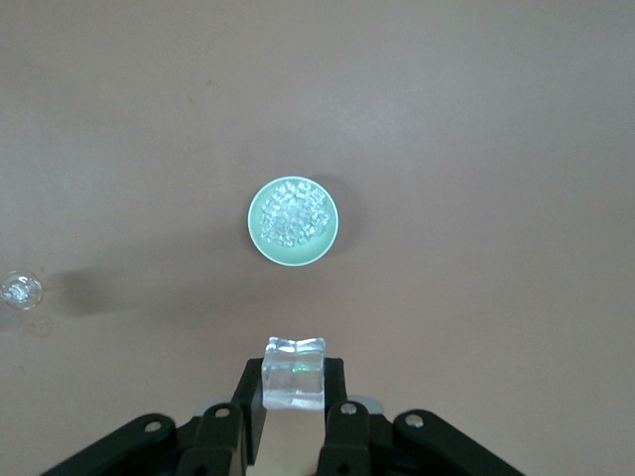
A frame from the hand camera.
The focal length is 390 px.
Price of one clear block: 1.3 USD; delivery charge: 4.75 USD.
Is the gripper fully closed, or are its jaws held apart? Held apart, around a clear block
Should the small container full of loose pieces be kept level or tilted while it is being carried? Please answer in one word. Level
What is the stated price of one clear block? 1.3 USD
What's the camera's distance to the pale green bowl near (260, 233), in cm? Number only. 59.1
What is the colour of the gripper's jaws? The gripper's jaws are black.
